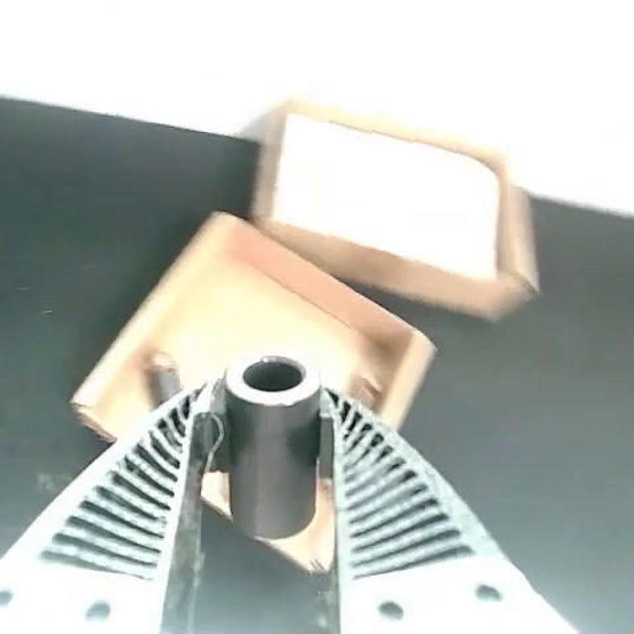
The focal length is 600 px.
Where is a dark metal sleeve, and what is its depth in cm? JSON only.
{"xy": [261, 497], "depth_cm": 12.8}
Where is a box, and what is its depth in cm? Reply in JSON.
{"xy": [489, 297], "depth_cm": 42.2}
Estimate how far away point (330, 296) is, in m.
0.39
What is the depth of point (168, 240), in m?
0.43
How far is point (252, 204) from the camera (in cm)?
45.6
